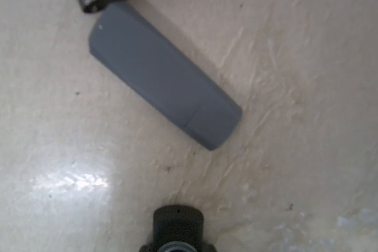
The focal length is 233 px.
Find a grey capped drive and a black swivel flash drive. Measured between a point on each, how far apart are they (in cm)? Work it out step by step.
Grey capped drive: pixel (164, 76), depth ≈ 7.6 cm
Black swivel flash drive: pixel (178, 226), depth ≈ 8.7 cm
Offset across the image ≈ 5.0 cm
Depth offset = 8.7 − 7.6 = 1.1 cm
Straight-line distance = √(offset across the image² + depth offset²) = √(5.0² + 1.1²) = 5.1 cm
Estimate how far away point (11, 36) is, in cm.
7.9
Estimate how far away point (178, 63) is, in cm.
7.6
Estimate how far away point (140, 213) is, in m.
0.095
